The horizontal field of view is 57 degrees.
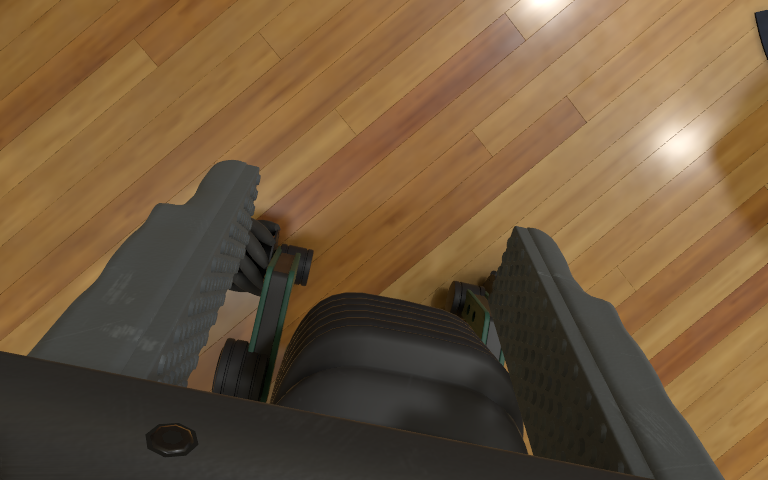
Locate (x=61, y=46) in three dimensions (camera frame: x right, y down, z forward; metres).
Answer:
(-0.509, -0.305, 1.115)

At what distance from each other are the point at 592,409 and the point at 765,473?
1.398 m

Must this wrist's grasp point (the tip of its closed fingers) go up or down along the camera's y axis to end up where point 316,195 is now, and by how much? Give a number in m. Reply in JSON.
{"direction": "up", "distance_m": 0.073}

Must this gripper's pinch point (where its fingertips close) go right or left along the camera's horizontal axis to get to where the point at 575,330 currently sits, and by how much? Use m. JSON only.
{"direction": "right", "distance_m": 0.038}

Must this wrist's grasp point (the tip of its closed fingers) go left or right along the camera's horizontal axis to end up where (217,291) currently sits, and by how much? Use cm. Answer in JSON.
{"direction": "left", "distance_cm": 3.3}

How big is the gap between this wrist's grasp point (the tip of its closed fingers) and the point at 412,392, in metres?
0.479

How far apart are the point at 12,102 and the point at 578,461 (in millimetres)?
1206

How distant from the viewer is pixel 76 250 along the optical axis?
1.151 m

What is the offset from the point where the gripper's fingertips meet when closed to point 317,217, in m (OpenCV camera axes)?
(-0.109, -0.037, 0.988)

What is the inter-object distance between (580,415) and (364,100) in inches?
42.27

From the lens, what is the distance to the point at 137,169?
1.144 metres

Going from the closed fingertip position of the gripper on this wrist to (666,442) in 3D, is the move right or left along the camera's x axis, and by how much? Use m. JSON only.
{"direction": "right", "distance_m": 0.044}

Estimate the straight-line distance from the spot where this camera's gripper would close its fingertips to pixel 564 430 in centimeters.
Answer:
7.8

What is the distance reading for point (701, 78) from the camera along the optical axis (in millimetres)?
1195

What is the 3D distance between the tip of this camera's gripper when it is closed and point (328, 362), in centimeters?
48.1

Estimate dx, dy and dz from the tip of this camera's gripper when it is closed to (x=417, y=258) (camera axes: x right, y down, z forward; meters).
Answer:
(0.058, 0.032, 1.007)

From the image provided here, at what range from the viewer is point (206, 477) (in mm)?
63

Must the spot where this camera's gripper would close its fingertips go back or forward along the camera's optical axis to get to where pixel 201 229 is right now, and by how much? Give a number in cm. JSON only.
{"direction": "back", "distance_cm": 5.1}

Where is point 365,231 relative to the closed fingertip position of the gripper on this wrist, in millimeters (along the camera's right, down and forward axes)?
(-30, -14, 996)

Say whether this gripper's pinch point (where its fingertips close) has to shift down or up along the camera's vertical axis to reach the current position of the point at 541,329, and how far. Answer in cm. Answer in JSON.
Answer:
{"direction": "down", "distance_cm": 1.9}
